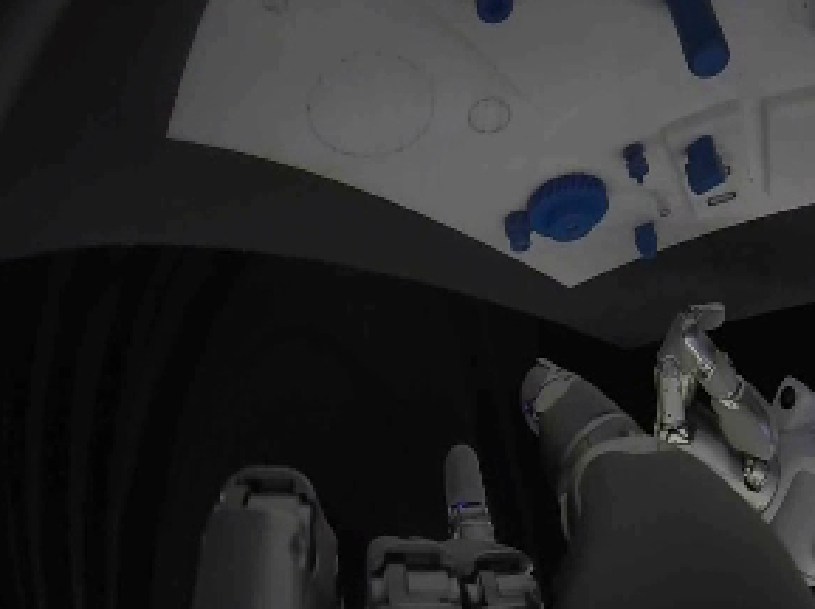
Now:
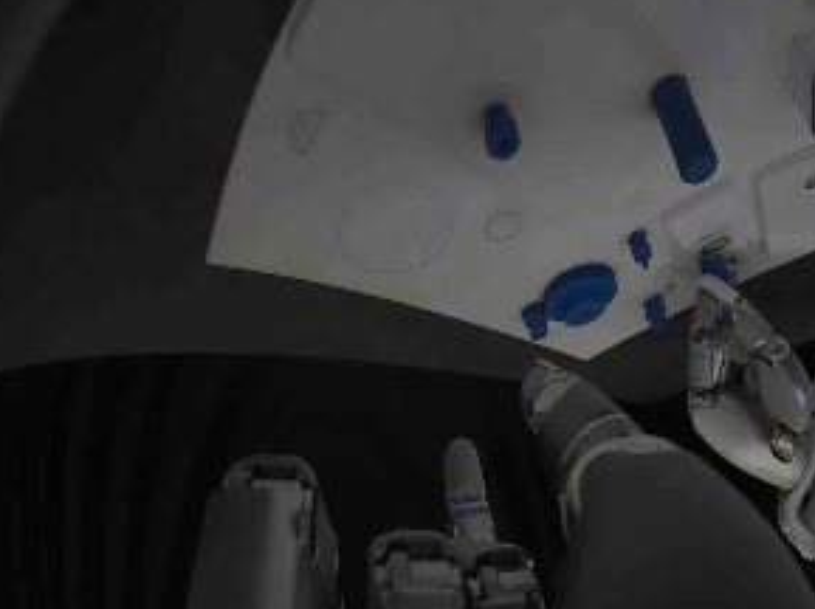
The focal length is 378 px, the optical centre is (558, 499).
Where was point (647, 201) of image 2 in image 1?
[647, 109]
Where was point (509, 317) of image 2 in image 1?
[490, 224]
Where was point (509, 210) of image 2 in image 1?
[497, 97]
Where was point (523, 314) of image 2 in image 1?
[505, 222]
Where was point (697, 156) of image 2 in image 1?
[709, 46]
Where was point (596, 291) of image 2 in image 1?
[585, 205]
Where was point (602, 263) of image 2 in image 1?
[594, 174]
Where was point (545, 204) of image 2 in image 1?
[537, 92]
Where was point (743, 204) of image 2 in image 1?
[748, 133]
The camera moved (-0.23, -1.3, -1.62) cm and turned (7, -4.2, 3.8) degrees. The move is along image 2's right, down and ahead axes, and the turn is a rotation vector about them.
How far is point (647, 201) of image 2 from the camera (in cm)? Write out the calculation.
Match in image 1: (647, 109)
Lens distortion: too large to triangulate
Depth ≈ 20.9 cm
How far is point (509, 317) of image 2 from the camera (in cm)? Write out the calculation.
Match in image 1: (490, 224)
Lens distortion: too large to triangulate
Depth ≈ 30.6 cm
